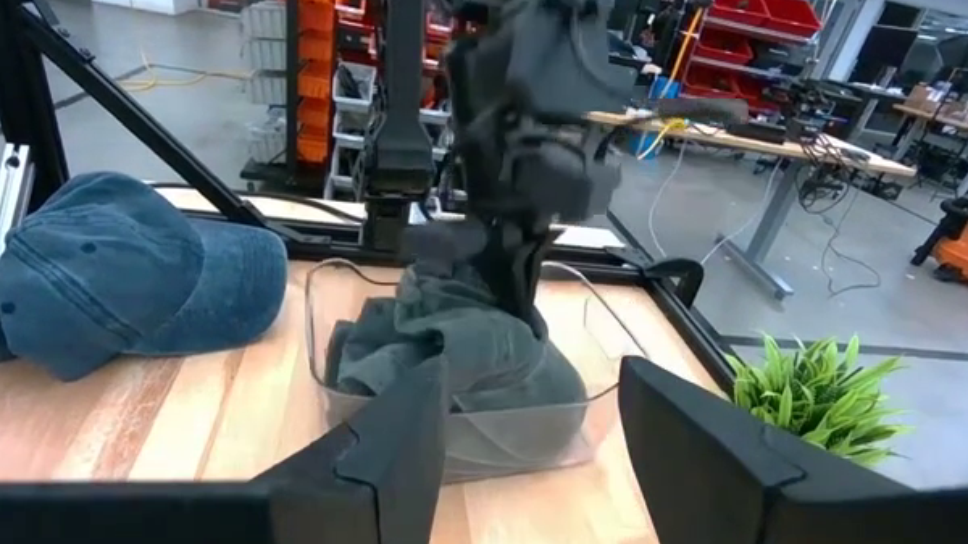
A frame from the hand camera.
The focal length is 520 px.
### If the robot turned its wrist camera as little as possible so that the blue hat just slipped out of view, would it turn right or left?
right

### I want to add a text label beside the blue hat on its side facing the gripper. Should it go to the right or left of the blue hat?
right

### Which of right or left would make the claim 'the brim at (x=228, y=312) isn't on the gripper's ___' the truth, judging by the camera view?
right

### From the camera's view, to which side is the brim displaced from the gripper, left or right?
left

